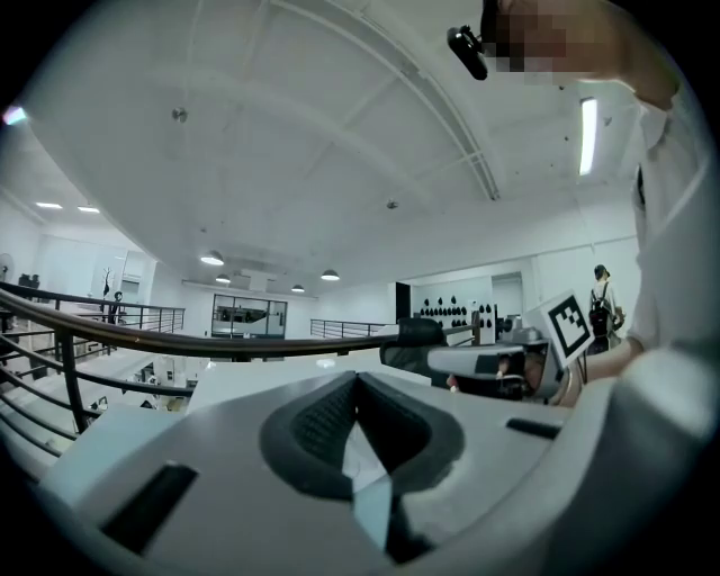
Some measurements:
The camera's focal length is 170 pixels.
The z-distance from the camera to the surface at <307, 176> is 2.7 m.
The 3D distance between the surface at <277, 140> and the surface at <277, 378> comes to 3.1 m.
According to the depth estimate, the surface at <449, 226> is 3.4 m from the camera.
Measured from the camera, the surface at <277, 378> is 0.3 m away.
